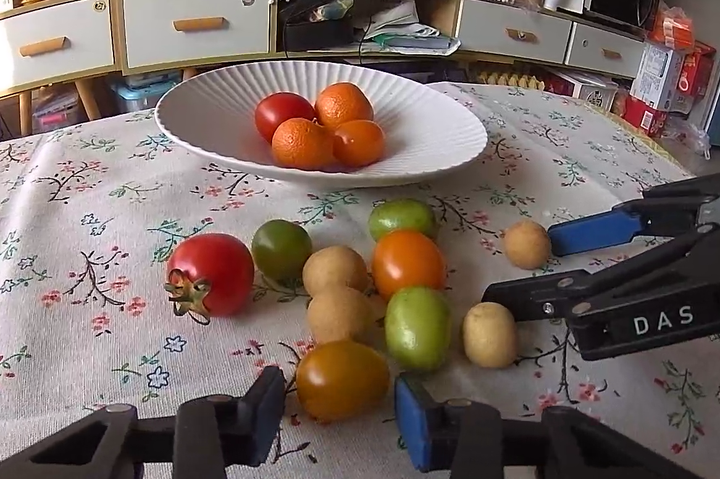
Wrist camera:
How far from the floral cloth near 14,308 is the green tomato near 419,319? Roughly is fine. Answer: approximately 18 cm
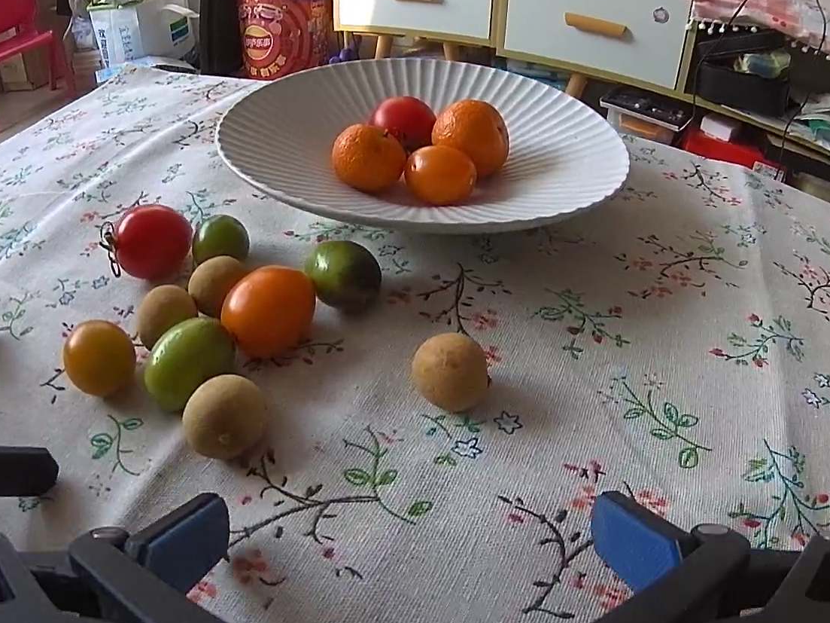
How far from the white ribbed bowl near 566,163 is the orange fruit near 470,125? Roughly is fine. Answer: approximately 5 cm
